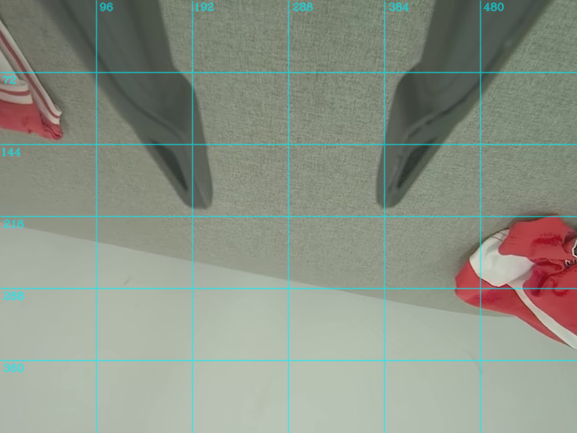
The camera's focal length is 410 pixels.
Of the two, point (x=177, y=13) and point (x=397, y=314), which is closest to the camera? Point (x=177, y=13), I think.
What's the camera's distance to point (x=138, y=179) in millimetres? Roughly 369 millimetres.
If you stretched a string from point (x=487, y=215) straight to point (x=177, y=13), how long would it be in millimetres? roughly 269 millimetres
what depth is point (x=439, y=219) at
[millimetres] Somewhere near 340 millimetres.
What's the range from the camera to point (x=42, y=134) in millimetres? Roughly 315 millimetres.
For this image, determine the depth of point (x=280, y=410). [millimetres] 617 millimetres from the camera.
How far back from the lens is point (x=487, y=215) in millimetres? Around 324 millimetres.
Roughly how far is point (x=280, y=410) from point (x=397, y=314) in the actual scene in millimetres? Somewhere around 243 millimetres.
